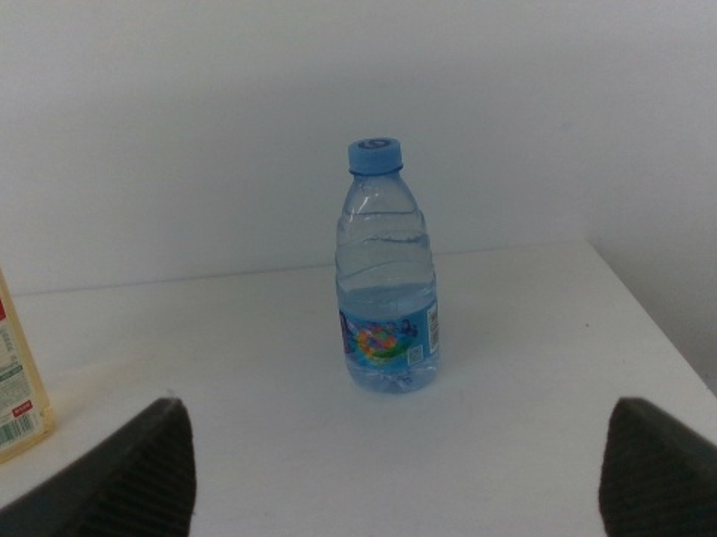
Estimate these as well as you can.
the bottle at (x=384, y=255) depth along approach from the gripper tips:
28.6 centimeters
fingertips to the blue cap at (x=374, y=151):
28.9 centimeters
